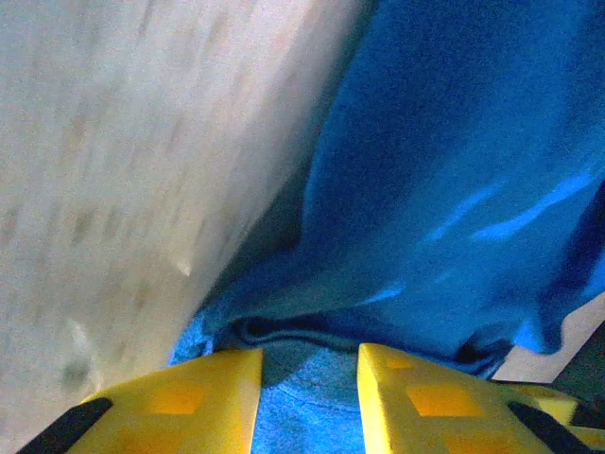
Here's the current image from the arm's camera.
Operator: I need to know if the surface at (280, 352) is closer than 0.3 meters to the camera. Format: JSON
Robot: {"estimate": true}
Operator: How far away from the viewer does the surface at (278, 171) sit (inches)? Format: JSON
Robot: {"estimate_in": 2.9}
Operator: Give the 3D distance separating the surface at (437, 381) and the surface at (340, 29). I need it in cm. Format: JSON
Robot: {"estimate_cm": 6.7}
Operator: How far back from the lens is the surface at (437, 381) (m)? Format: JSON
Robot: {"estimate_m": 0.070}
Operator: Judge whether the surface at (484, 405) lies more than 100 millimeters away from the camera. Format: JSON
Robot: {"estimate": false}
